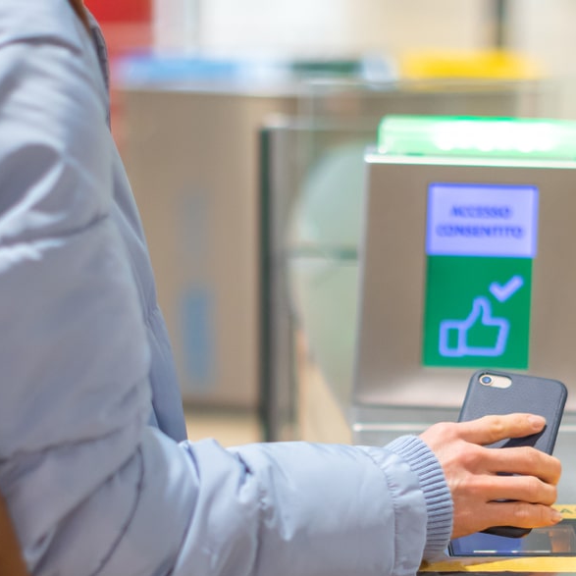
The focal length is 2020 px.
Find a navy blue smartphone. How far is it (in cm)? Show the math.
Position in the image: (516, 402)
Edges: (512, 373), (527, 533)
Span in the image = sqrt((527 - 512)^2 + (533 - 373)^2) = 161 px
True span: about 13.0 cm
Distance from the camera = focal length * true span / span in the image = 2020 * 13.0 / 161 = 163.1 cm
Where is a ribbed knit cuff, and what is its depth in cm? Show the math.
Position in the image: (430, 493)
Edges: (413, 437), (444, 555)
Span in the image = sqrt((444 - 413)^2 + (555 - 437)^2) = 122 px
True span: about 9.1 cm
Distance from the camera = focal length * true span / span in the image = 2020 * 9.1 / 122 = 150.7 cm
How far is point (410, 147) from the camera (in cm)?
185.2
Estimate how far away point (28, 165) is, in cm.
129.4
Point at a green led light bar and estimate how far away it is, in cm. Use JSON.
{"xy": [486, 136], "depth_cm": 186.4}
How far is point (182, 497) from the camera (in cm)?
138.0
